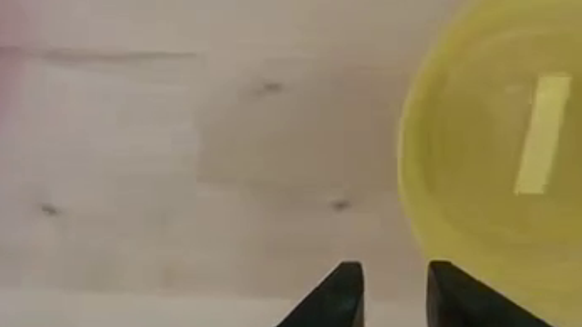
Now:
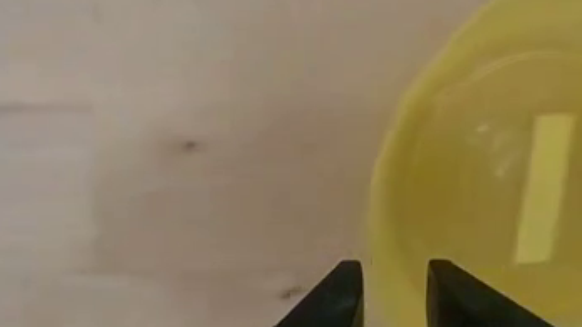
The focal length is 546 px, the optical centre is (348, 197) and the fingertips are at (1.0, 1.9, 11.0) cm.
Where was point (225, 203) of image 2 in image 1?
[295, 133]
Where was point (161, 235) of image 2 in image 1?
[248, 155]
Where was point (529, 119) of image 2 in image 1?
[533, 78]
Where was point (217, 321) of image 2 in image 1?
[286, 223]
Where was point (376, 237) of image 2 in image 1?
[407, 171]
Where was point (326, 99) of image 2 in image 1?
[372, 57]
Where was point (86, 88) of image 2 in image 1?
[198, 42]
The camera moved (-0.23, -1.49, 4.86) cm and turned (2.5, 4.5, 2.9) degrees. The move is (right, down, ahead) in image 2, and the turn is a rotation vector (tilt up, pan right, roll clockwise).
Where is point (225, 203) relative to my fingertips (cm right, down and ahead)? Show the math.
Same point in image 1: (295, 133)
Lens distortion: small
Corrected for the turn = (295, 133) rotated by (-2.5, -4.5, -2.9) degrees = (249, 160)
Shift in y = 160 - 203 = -43 px
Pixels from centre = 160 - 197 = -37 px
Depth = (focal length · move down - pixels from centre · move ahead) / shift = (546 · (-1.49) - (-37) · 4.86) / (-43) = (-813.54 - (-179.82)) / (-43) = -633.72 / (-43) = 14.7 cm
Right of the camera = (x - centre x) · depth / focal length = (225 - 348) · 14.7 / 546 = -3.3 cm
Down from the camera = (y - centre y) · depth / focal length = (203 - 197) · 14.7 / 546 = 0.2 cm
Offset = (right, down, depth) - fingertips = (-3.3, 0.2, 14.7) - (1.0, 1.9, 11.0) = (-4.3, -1.7, 3.7) cm
Would the fingertips close on that exact spot? no
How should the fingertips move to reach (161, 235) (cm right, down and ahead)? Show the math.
Same point in image 1: (248, 155)
Lens distortion: small
Corrected for the turn = (248, 155) rotated by (-2.5, -4.5, -2.9) degrees = (202, 185)
Shift in y = 185 - 235 = -50 px
Pixels from centre = 185 - 197 = -12 px
Depth = (focal length · move down - pixels from centre · move ahead) / shift = (546 · (-1.49) - (-12) · 4.86) / (-50) = (-813.54 - (-58.32)) / (-50) = -755.22 / (-50) = 15.1 cm
Right of the camera = (x - centre x) · depth / focal length = (161 - 348) · 15.1 / 546 = -5.2 cm
Down from the camera = (y - centre y) · depth / focal length = (235 - 197) · 15.1 / 546 = 1.1 cm
Offset = (right, down, depth) - fingertips = (-5.2, 1.1, 15.1) - (1.0, 1.9, 11.0) = (-6.2, -0.8, 4.1) cm
Would the fingertips close on that exact spot? no
